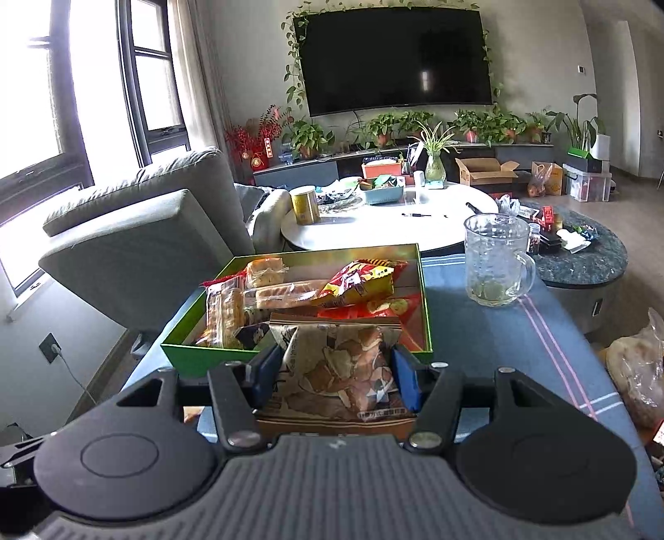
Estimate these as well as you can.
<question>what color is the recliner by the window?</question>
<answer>The recliner is grey.</answer>
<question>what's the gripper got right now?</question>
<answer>a brown snack bag</answer>
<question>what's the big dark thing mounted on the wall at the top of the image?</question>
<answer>It's a flat-screen TV.</answer>
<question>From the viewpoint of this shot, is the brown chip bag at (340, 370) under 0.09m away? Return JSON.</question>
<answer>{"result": false}</answer>
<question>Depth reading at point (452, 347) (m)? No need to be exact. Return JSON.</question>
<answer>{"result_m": 0.29}</answer>
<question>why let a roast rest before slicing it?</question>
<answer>Resting lets the meat hold on to more of its juices when it's cut.</answer>
